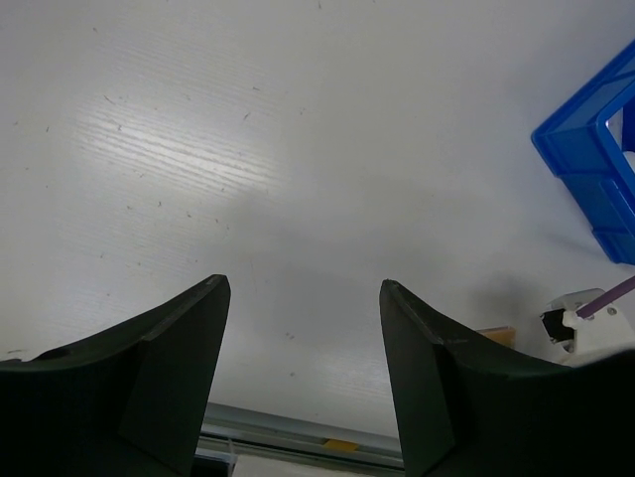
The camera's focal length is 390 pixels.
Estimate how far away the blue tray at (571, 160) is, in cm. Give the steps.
Real size ≈ 8.0 cm
Edges: (539, 152), (624, 152)
Apparent size = 624 - 539 = 85 px
Distance from the camera = focal length × real size / apparent size = 390 × 8.0 / 85 = 36.7 cm
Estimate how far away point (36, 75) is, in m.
0.317
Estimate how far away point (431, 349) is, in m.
0.080
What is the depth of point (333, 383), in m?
0.398
